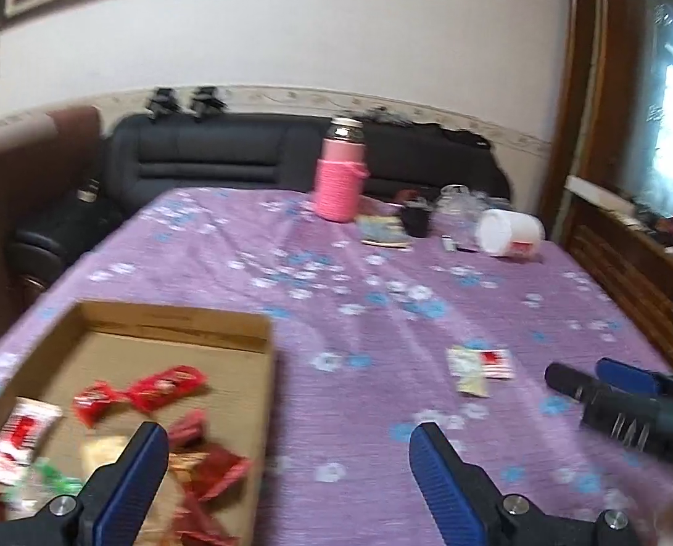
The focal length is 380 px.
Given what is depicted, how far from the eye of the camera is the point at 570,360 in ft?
1.360

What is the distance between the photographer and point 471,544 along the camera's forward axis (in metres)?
0.066

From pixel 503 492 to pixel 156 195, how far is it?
5.171ft

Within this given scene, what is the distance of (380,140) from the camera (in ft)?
5.134

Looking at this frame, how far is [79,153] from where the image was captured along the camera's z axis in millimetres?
1398

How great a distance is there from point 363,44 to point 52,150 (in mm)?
1441

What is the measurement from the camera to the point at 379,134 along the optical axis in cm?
156.9

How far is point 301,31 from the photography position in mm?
1500

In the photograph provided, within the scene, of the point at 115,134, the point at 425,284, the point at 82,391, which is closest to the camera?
the point at 82,391

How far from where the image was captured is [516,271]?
624 mm

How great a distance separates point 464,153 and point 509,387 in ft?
4.812

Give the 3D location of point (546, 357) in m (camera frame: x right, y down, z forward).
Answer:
(0.264, 0.094, 0.412)

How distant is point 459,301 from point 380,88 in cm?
147.4

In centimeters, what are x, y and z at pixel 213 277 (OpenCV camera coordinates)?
(-15.0, 0.3, 44.8)

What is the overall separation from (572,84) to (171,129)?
5.973ft

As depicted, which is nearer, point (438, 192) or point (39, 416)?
point (39, 416)

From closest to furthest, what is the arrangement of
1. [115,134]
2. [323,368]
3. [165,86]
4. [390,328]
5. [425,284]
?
[323,368]
[390,328]
[425,284]
[115,134]
[165,86]

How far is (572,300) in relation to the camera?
55.8cm

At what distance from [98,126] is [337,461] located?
195.2 centimetres

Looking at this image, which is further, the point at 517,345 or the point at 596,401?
the point at 517,345

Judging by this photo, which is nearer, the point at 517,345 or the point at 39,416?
the point at 39,416

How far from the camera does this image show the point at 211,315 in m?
0.329

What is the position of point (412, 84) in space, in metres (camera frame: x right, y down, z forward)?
(0.385, -0.911, 1.647)
